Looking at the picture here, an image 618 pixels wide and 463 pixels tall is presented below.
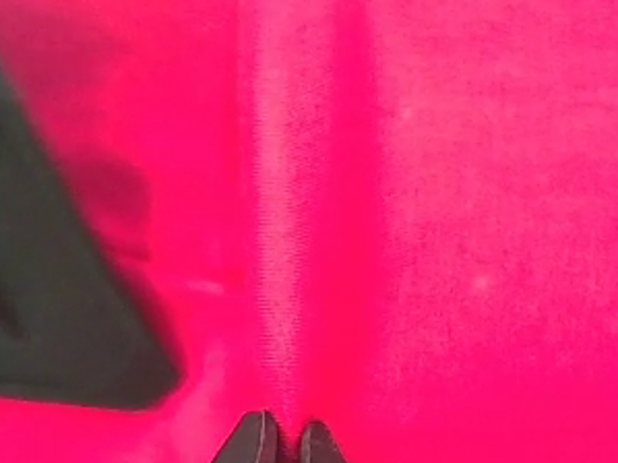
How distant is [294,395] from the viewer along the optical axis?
0.480 ft

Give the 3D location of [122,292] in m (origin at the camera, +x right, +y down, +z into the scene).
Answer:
(-0.036, 0.012, 0.155)

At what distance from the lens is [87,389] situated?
0.510 ft

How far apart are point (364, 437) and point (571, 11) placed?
0.314ft

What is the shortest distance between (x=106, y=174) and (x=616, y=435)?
4.65 inches

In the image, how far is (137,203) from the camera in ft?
0.58

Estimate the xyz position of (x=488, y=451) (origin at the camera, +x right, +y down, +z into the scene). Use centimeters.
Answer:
(3.5, 4.2, 15.3)

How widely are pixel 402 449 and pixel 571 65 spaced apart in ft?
0.28

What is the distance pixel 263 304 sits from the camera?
15.2 centimetres

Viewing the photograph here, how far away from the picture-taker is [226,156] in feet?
0.58

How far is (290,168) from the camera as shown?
0.512 feet

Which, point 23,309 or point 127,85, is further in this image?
point 127,85

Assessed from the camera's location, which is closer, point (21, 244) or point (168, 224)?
point (21, 244)

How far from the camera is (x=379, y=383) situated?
153 millimetres

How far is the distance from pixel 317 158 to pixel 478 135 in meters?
0.03

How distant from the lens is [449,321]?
0.514 ft

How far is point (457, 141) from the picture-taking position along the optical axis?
0.545ft

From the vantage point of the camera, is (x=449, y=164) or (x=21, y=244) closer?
(x=21, y=244)

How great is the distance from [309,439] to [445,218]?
58 millimetres

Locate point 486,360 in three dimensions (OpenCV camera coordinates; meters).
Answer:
(0.034, 0.025, 0.155)

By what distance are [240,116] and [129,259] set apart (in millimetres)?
39
